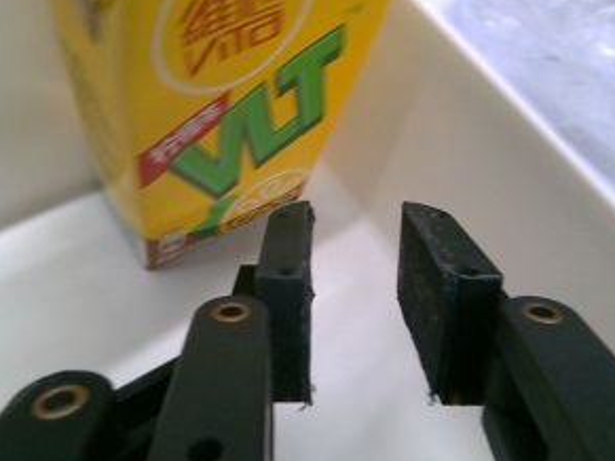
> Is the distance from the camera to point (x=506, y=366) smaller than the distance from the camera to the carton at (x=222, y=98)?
yes
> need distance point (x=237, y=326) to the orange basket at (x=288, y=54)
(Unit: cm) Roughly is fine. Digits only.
no orange basket in this image
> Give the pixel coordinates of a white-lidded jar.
white-lidded jar not found
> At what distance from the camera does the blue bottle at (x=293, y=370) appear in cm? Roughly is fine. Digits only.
no blue bottle in this image
